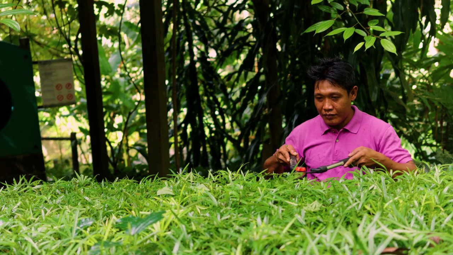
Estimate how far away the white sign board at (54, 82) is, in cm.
295.7
